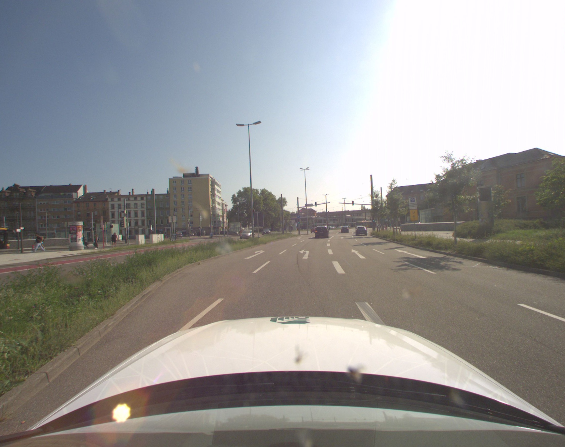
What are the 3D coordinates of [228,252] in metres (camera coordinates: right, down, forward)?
(-3.31, 1.75, 14.78)

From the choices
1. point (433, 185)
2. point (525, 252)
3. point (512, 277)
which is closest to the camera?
point (512, 277)

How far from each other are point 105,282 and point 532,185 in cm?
5886

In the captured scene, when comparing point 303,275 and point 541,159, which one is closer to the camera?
point 303,275

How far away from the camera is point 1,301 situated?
4.02 meters

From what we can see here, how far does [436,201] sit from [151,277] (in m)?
14.7

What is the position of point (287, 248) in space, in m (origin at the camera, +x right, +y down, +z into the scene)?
(0.36, 1.86, 17.81)

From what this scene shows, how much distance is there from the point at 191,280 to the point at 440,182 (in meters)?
13.6

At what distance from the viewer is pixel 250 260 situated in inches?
448

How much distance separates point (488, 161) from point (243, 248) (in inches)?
2225

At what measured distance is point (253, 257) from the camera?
12620 millimetres

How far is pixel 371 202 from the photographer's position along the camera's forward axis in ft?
115

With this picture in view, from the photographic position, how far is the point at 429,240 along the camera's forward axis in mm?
15278

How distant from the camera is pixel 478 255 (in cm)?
1077

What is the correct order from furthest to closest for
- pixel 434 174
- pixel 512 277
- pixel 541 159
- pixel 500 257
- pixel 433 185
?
1. pixel 541 159
2. pixel 433 185
3. pixel 434 174
4. pixel 500 257
5. pixel 512 277

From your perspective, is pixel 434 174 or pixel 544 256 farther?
pixel 434 174

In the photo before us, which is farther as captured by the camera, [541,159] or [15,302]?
[541,159]

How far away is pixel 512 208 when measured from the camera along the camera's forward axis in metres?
43.1

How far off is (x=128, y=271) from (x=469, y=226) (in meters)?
25.8

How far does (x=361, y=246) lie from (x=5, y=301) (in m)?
18.1

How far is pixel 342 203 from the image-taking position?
44.6 metres

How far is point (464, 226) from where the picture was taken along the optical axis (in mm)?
21814

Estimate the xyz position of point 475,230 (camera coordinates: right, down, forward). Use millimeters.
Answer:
(16157, 557, 19675)
